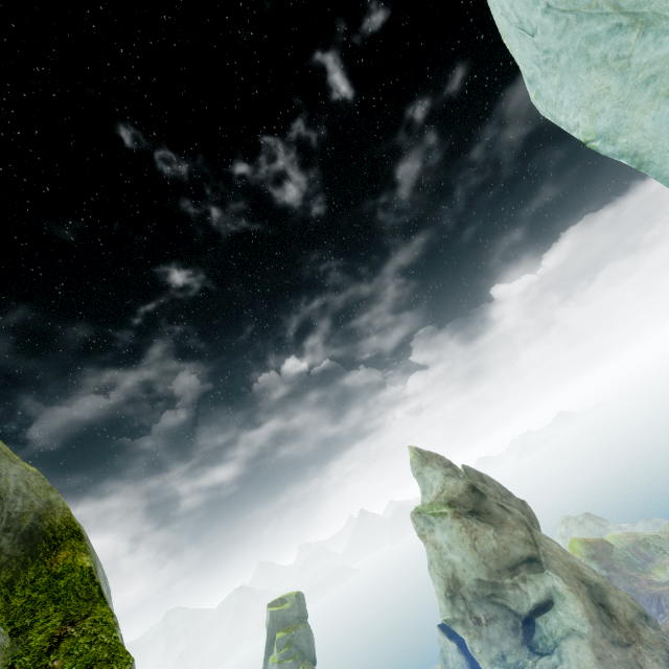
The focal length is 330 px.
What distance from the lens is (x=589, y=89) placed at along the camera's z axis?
1535mm

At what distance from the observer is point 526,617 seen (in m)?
32.3

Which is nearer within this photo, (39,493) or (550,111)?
(550,111)

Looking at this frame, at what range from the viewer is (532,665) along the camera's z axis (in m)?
29.8

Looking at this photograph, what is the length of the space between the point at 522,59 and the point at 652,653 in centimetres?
4488

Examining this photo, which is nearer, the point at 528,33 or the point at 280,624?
the point at 528,33

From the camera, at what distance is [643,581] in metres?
46.3

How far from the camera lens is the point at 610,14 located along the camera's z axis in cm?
128

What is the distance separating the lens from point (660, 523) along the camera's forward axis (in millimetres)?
59844

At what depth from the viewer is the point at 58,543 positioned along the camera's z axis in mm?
2113

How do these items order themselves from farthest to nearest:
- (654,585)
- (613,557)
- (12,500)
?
(613,557) > (654,585) > (12,500)

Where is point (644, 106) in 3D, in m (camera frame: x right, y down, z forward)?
(1.27, -0.94, 1.37)

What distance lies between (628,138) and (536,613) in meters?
44.8

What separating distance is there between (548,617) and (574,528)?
49994mm

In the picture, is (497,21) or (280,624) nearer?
(497,21)

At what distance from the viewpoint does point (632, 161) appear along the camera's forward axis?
1508 mm

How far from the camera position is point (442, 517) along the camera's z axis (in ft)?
127

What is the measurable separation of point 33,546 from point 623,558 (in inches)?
2906

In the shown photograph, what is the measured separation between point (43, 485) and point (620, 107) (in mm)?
4207

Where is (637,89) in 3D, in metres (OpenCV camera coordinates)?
(1.24, -1.00, 1.37)

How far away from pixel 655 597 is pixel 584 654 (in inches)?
1016

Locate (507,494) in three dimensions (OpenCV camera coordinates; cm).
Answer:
(2536, 2352, 4903)

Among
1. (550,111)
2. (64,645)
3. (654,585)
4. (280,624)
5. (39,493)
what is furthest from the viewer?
(280,624)
